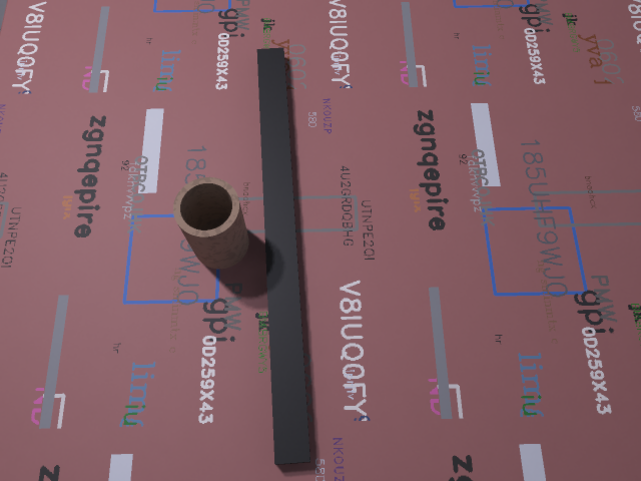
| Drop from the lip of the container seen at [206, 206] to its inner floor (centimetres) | 4.6 cm |
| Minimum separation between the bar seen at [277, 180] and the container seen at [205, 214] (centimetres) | 1.0 cm |
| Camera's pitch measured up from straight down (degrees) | 22° |
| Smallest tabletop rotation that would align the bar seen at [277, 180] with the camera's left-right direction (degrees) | 86° |
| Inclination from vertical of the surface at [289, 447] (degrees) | 90° |
